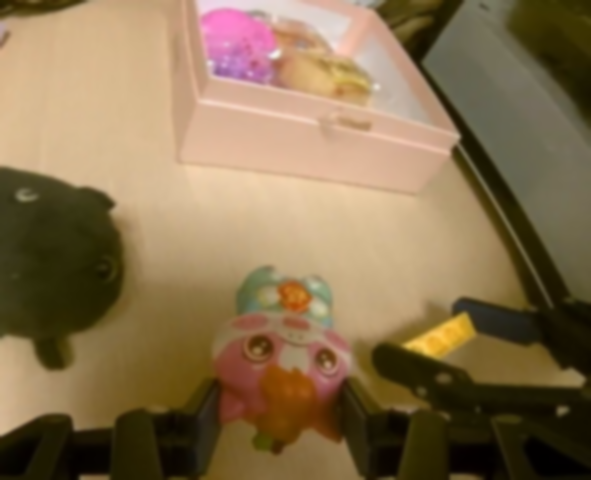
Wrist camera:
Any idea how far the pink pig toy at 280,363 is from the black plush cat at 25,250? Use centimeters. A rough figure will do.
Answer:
10cm
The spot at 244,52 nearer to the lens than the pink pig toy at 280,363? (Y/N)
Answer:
N
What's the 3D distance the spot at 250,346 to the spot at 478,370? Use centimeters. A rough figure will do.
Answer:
21cm
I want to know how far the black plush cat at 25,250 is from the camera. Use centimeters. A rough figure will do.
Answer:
15cm
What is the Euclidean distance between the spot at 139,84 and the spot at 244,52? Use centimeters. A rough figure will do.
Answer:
8cm
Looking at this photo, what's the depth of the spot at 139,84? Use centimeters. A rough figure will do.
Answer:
33cm
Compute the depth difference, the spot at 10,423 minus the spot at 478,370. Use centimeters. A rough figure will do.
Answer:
-13cm
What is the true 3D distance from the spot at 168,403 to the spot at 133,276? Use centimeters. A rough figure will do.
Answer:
7cm
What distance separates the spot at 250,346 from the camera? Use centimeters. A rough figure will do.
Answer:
15cm
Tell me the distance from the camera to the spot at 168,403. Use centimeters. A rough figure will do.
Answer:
20cm
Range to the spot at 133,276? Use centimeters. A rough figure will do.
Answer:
23cm
